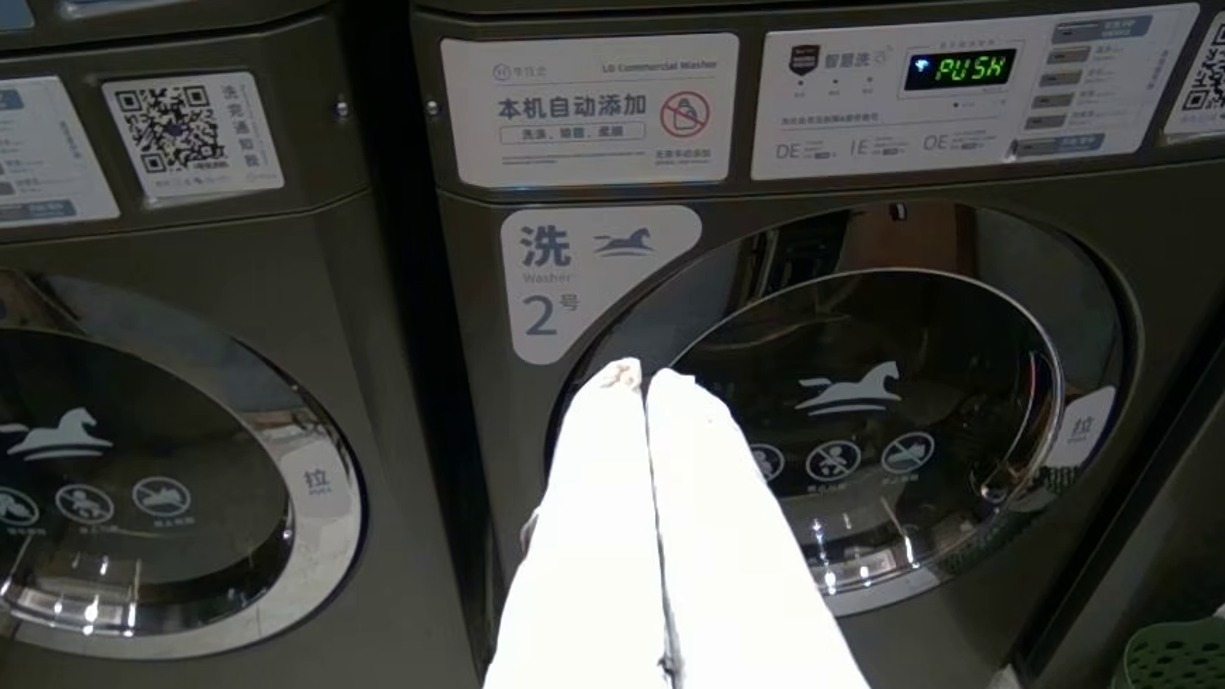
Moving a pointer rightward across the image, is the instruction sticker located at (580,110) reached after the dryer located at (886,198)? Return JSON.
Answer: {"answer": "no"}
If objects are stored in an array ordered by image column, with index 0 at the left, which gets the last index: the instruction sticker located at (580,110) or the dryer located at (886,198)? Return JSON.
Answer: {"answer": "the dryer"}
